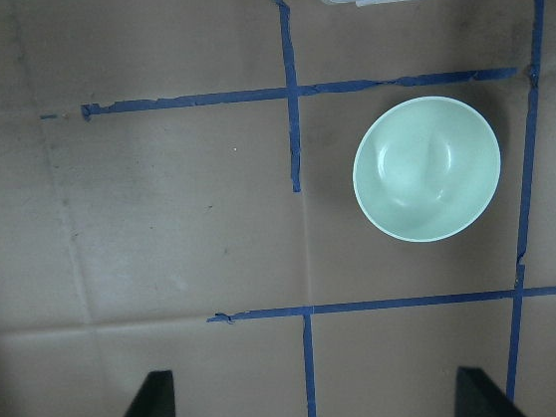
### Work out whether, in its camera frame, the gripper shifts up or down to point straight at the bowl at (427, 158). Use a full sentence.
It has to go up to point at the bowl.

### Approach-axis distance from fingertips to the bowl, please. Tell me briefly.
Estimated 311 millimeters.

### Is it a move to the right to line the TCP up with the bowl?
Yes

